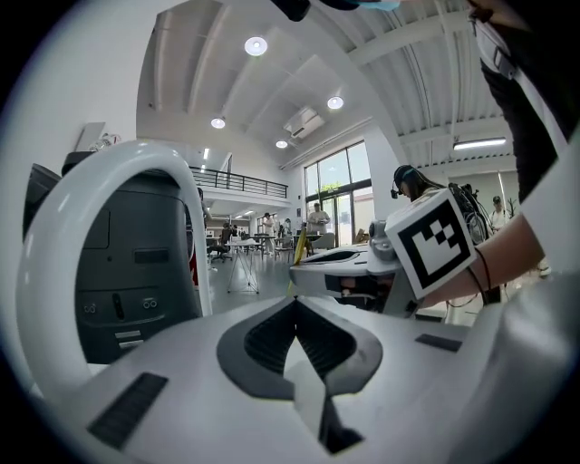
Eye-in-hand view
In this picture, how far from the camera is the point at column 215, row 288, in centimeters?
Around 174.2cm
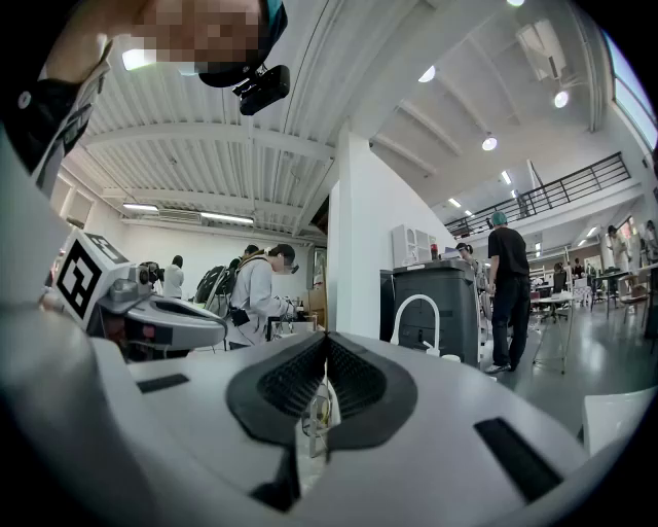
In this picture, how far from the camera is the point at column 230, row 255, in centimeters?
Around 362.3cm
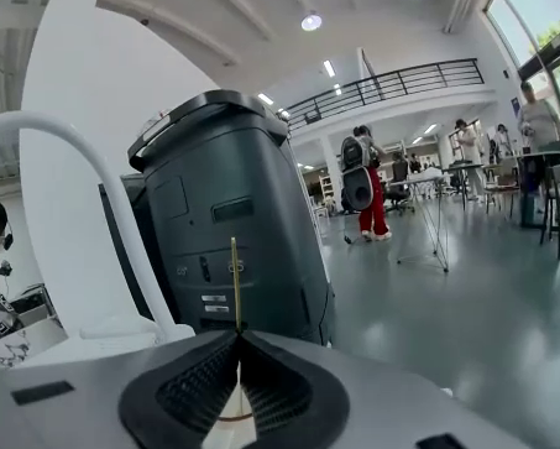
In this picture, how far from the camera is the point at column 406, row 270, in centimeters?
Around 134.4cm
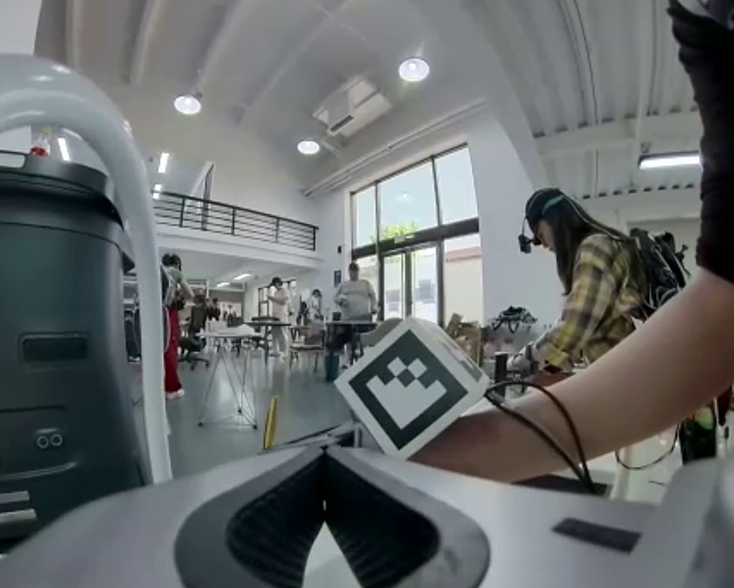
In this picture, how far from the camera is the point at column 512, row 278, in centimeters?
Around 391.7cm
